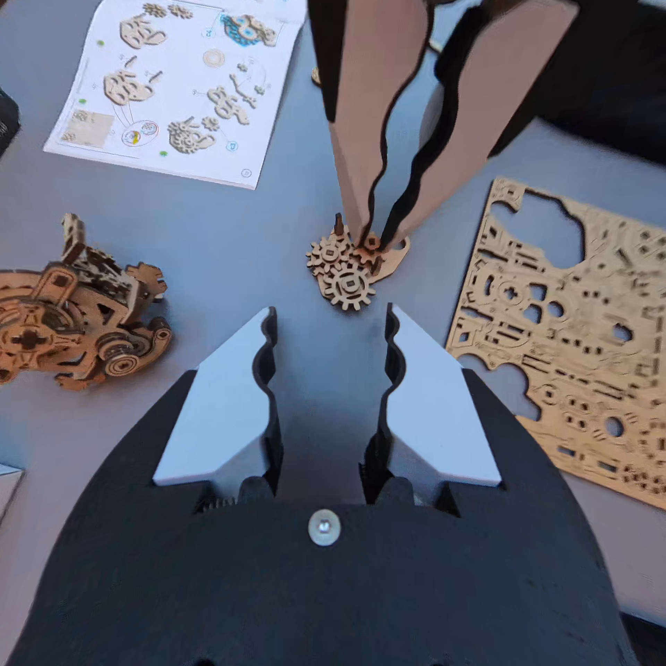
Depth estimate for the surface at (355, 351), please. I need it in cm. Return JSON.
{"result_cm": 15.8}
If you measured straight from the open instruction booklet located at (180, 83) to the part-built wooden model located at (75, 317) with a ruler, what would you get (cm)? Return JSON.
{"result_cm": 18.8}
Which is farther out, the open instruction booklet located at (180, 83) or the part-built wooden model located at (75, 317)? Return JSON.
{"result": "open instruction booklet"}
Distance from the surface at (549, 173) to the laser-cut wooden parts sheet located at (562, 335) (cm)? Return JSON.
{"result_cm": 11.6}
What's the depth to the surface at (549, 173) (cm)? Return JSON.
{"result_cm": 19.1}
